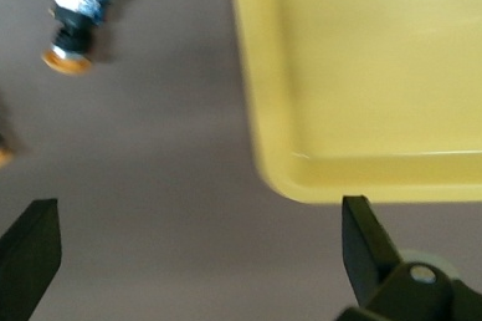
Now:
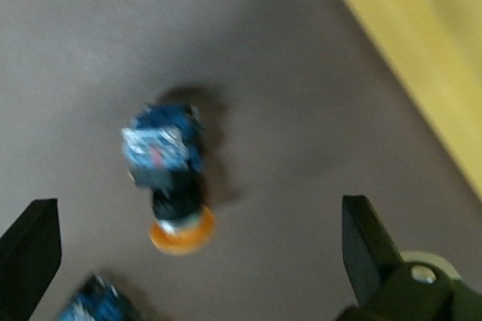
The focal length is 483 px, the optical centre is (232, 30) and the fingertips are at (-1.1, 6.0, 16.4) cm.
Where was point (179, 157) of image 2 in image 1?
[92, 9]
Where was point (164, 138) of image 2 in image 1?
out of view
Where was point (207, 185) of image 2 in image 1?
[95, 43]
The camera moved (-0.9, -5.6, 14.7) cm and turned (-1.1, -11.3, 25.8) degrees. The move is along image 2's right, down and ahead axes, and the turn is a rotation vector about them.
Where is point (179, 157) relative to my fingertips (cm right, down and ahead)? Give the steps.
In image 1: (92, 9)
Lens distortion: small
With the camera's turn undone = (92, 9) rotated by (1.1, 11.3, -25.8) degrees = (190, 41)
Shift in y = 41 - 157 = -116 px
Pixels from centre = 41 - 30 = 11 px
Depth = (focal length * move down - pixels from centre * move ahead) / shift = (483 * (-5.6) - 11 * 14.7) / (-116) = (-2704.8 - 161.7) / (-116) = -2866.5 / (-116) = 24.7 cm
Right of the camera = (x - centre x) * depth / focal length = (179 - 232) * 24.7 / 483 = -2.7 cm
Down from the camera = (y - centre y) * depth / focal length = (157 - 30) * 24.7 / 483 = 6.5 cm
From the fingertips = (right, down, depth) - fingertips = (-2.7, 6.5, 24.7) - (-1.1, 6.0, 16.4) = (-1.6, 0.5, 8.3) cm
Is that point where the fingertips would close? no
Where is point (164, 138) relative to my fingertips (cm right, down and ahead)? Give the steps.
In image 1: out of view, so can't triangulate
Depth ~ 25.1 cm
Right of the camera = (x - centre x) * depth / focal length = (164 - 232) * 25.1 / 483 = -3.5 cm
Down from the camera = (y - centre y) * depth / focal length = (138 - 30) * 25.1 / 483 = 5.6 cm
From the fingertips = (right, down, depth) - fingertips = (-3.5, 5.6, 25.1) - (-1.1, 6.0, 16.4) = (-2.4, -0.4, 8.7) cm
Is that point where the fingertips would close? no
